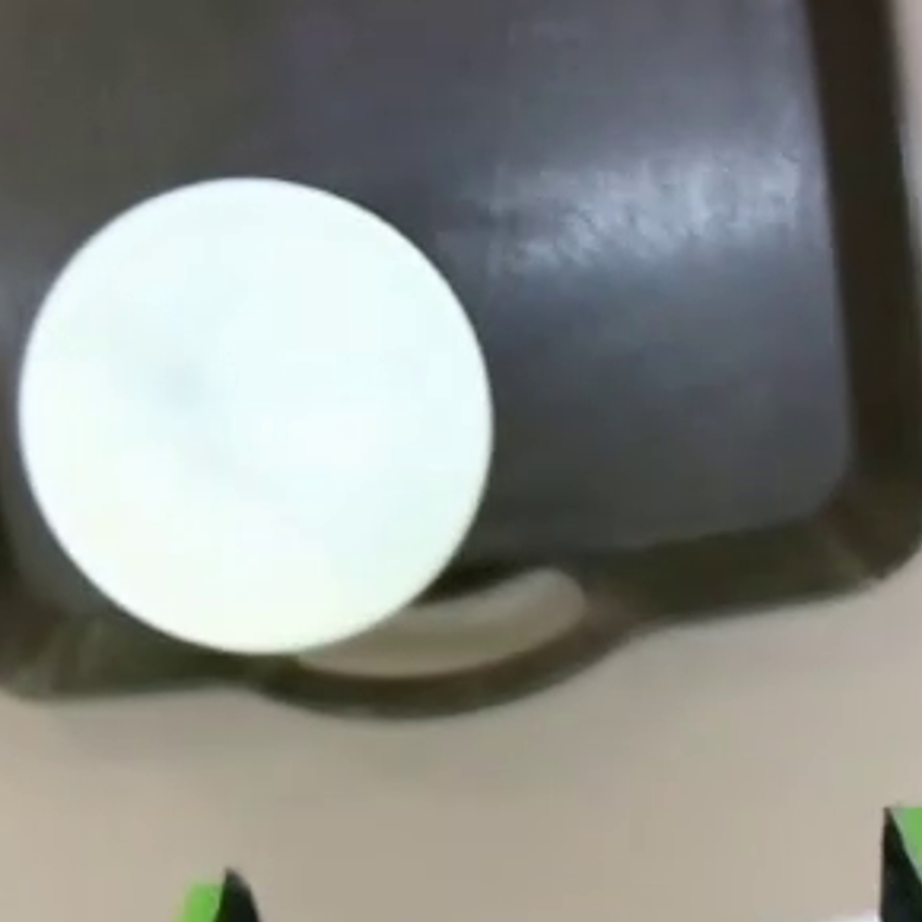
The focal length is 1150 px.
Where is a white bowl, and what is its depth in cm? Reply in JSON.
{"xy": [259, 421], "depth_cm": 25.5}
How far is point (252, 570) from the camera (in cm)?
25.8
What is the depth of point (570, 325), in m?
0.31
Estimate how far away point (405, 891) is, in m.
0.34
